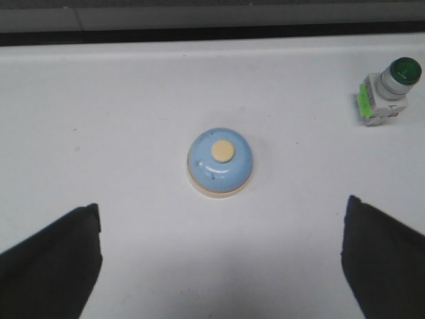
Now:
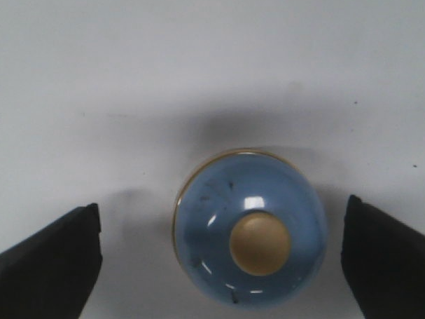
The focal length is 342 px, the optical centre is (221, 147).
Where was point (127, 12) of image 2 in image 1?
[167, 78]
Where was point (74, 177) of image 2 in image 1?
[142, 144]
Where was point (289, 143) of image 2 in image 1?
[239, 131]
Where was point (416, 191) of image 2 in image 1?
[299, 152]
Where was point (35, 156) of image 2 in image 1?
[125, 135]
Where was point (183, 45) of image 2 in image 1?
[191, 91]
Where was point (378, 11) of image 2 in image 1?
[278, 78]
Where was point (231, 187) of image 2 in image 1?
[212, 134]
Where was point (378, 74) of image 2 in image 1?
[279, 103]
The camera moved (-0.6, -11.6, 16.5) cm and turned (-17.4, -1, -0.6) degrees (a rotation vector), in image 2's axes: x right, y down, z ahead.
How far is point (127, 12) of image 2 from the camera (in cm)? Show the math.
Same point in image 1: (167, 78)
Lens distortion: small
Without the rotation = (167, 78) rotated by (17.4, 1, 0.6) degrees = (169, -41)
Shift in y = -41 - 12 = -53 px
Pixels from centre = -41 - 147 = -188 px
Depth = (focal length * move down - pixels from centre * move ahead) / shift = (342 * (-11.6) - (-188) * 16.5) / (-53) = (-3967.2 - (-3102)) / (-53) = -865.2 / (-53) = 16.3 cm
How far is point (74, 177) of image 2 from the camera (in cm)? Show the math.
Same point in image 1: (142, 144)
Lens distortion: small
Without the rotation = (142, 144) rotated by (17.4, 1, 0.6) degrees = (145, 36)
Shift in y = 36 - 177 = -141 px
Pixels from centre = 36 - 147 = -111 px
Depth = (focal length * move down - pixels from centre * move ahead) / shift = (342 * (-11.6) - (-111) * 16.5) / (-141) = (-3967.2 - (-1831.5)) / (-141) = -2135.7 / (-141) = 15.1 cm
